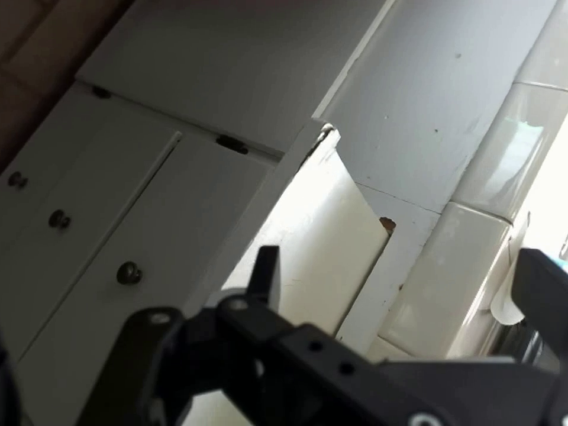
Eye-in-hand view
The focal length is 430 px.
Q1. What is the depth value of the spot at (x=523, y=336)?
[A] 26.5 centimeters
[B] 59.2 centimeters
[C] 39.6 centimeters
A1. B

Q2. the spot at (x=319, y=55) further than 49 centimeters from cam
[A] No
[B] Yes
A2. B

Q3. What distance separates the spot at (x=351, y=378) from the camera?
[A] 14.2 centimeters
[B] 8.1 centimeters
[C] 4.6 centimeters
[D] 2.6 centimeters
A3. B

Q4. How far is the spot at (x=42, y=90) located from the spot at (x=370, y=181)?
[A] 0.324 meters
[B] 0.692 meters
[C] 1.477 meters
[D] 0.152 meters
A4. B

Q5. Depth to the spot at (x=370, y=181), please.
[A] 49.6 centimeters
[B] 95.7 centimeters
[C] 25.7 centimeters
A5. A

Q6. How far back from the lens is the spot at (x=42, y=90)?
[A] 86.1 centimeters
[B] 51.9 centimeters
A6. A

